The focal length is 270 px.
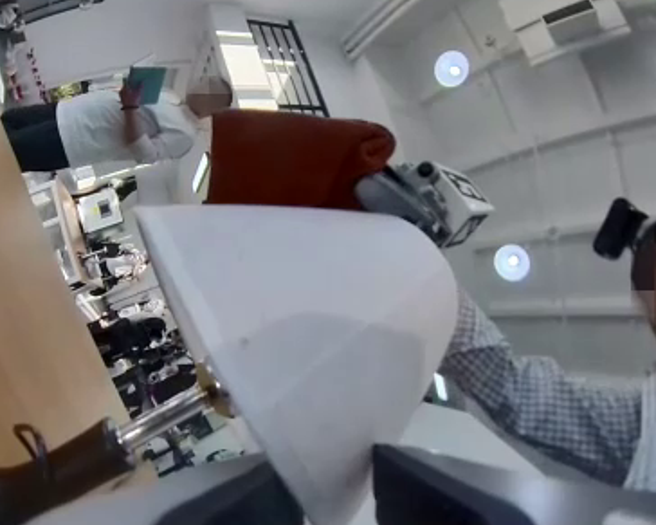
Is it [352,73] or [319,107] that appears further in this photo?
[352,73]

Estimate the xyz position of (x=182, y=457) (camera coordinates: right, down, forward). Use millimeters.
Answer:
(-1325, 1687, 1832)

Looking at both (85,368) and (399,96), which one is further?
(399,96)

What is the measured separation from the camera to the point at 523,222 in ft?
11.45

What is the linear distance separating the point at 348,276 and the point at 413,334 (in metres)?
0.04

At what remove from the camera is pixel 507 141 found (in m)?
3.40

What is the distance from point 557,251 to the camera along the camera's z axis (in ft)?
10.36

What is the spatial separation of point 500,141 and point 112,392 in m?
4.70

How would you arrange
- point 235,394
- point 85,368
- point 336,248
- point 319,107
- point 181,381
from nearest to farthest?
point 235,394
point 336,248
point 85,368
point 181,381
point 319,107

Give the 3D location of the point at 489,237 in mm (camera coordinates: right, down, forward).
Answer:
(2517, -470, 3949)

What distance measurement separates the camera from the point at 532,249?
3.44 metres

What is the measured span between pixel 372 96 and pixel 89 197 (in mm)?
3996

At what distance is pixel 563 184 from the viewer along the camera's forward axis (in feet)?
9.63

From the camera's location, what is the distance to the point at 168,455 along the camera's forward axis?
75.34 inches

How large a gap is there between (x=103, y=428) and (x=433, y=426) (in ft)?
12.02

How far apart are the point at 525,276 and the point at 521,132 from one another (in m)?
2.07

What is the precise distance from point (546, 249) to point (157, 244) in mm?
4484

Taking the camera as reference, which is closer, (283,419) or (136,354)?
(283,419)

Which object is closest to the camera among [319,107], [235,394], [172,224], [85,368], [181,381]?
[235,394]

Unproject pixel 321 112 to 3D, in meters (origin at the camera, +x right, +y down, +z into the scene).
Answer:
(-0.080, -1.997, 3.492)

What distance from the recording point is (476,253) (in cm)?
416.2

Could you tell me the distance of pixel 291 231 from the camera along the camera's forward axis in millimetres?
118

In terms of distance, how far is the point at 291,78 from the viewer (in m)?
3.35
